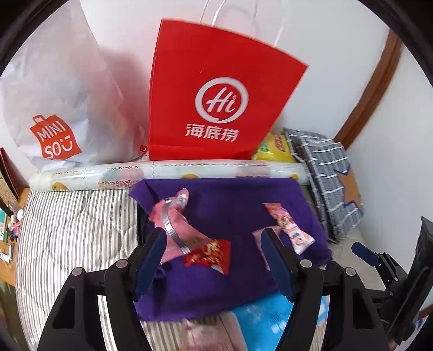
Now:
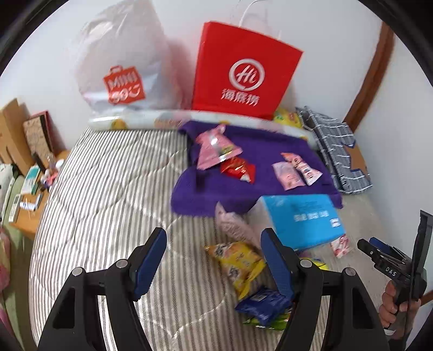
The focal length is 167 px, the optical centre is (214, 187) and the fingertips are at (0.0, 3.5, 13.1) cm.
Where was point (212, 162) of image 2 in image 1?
[173, 254]
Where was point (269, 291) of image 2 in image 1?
out of view
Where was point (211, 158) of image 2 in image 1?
[171, 250]
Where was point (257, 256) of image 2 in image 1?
out of view
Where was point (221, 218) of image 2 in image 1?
[189, 340]
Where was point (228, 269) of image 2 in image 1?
out of view
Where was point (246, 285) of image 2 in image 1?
out of view
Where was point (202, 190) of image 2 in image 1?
[164, 301]
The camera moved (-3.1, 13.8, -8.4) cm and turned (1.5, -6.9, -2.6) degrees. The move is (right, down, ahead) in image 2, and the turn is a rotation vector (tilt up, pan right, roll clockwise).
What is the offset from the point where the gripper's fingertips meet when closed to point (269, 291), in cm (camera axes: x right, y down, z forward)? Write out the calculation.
In image 1: out of view, so can't triangulate
Depth by eye ≈ 17.0 cm
Right of the camera ≈ 6.9 cm
Down from the camera ≈ 13.1 cm
Offset = (right, down, depth) - fingertips = (6.9, 13.1, 17.0) - (0.0, 3.5, 13.1) = (6.9, 9.6, 3.9) cm
Between the fingers? no
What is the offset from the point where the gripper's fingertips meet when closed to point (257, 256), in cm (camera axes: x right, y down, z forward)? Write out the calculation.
In image 1: out of view, so can't triangulate
Depth by eye ≈ 16.2 cm
Right of the camera ≈ 4.6 cm
Down from the camera ≈ 7.3 cm
Offset = (right, down, depth) - fingertips = (4.6, 7.3, 16.2) - (0.0, 3.5, 13.1) = (4.6, 3.8, 3.1) cm
Between the fingers? no
